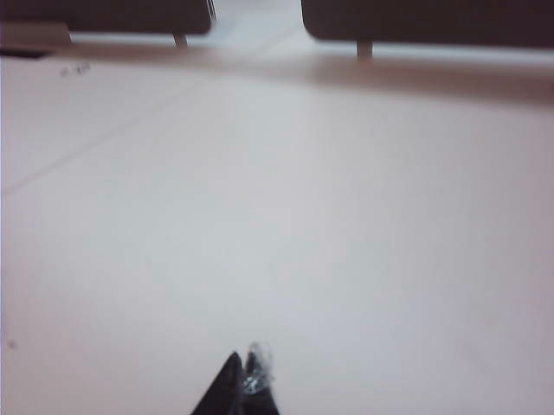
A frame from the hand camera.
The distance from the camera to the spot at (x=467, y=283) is 255 mm.
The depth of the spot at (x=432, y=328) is 232 mm.
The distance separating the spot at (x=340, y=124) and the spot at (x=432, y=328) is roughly 279 mm.
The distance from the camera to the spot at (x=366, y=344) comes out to 229 mm.
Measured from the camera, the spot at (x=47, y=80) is 739 mm away.
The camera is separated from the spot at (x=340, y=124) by 455 mm.
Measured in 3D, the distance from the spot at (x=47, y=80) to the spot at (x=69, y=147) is 338 mm.
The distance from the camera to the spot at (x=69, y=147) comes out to 497 mm.
